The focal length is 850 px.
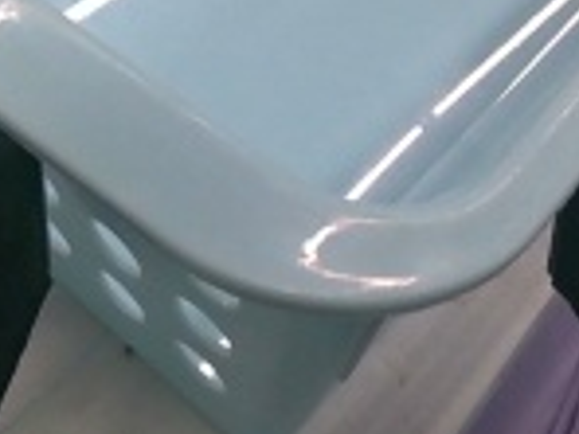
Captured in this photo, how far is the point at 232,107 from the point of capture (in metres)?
0.168

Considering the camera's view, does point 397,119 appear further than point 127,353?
Yes

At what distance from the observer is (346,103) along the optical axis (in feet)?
0.567

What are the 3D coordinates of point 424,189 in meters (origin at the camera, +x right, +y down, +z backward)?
(0.026, -0.006, -0.166)

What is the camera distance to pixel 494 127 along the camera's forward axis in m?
0.175

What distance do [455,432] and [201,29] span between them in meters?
0.093

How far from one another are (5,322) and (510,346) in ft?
0.307

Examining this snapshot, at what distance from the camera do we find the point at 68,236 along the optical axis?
4.23 inches

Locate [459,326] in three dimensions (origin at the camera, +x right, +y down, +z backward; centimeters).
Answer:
(2.9, 1.9, -15.3)

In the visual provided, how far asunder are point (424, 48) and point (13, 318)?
11.9 centimetres

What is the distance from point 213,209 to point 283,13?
0.410 feet

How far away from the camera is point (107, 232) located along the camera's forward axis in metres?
0.095

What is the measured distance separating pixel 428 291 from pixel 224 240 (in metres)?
0.016

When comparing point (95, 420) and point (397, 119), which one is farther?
point (397, 119)

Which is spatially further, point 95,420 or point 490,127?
point 490,127

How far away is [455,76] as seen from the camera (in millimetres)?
181

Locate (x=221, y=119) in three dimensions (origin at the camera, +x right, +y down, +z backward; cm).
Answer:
(-1.4, -1.9, -16.6)

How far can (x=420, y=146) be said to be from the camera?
0.170 meters

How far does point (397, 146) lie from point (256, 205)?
0.351 ft

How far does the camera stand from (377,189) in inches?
6.47

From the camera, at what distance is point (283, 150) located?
0.542 ft
